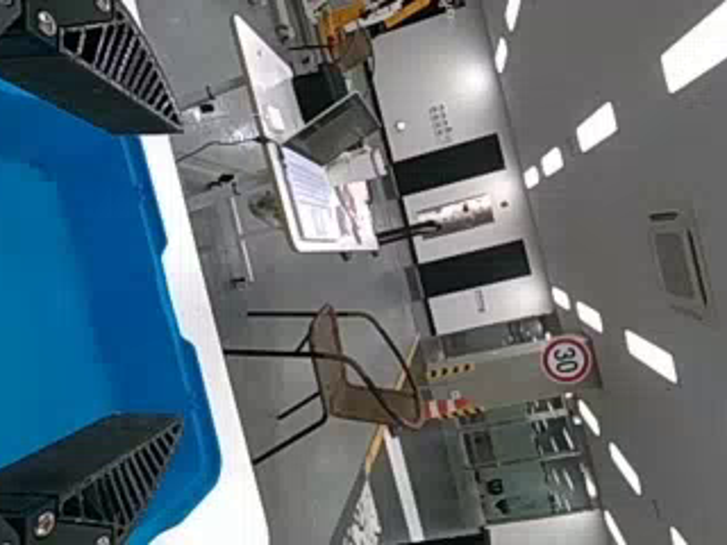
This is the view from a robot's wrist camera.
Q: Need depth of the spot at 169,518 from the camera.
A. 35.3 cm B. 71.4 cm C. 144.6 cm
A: A.
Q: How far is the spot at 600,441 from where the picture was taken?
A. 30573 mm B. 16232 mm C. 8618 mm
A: C.
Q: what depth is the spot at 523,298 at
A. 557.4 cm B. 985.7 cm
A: B.
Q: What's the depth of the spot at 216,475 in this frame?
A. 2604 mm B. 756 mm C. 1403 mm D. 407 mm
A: D.
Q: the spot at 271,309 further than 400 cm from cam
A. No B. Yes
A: A.
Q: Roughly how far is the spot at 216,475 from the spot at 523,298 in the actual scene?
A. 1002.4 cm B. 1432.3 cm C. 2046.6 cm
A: A.
